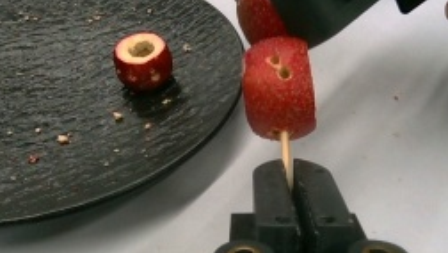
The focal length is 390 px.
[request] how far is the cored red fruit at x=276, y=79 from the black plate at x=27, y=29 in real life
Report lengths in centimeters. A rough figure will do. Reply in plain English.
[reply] Between the black plate at x=27, y=29 and the cored red fruit at x=276, y=79, the distance is 21 cm.
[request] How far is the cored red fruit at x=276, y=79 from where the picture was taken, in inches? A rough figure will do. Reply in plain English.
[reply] Looking through the camera, the cored red fruit at x=276, y=79 is about 4 in away.
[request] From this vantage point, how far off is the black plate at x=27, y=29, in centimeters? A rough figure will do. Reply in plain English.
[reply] From the viewpoint of this photo, the black plate at x=27, y=29 is 23 cm away.
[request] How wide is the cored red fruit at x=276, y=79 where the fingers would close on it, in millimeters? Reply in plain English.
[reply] The real width of the cored red fruit at x=276, y=79 is roughly 17 mm.
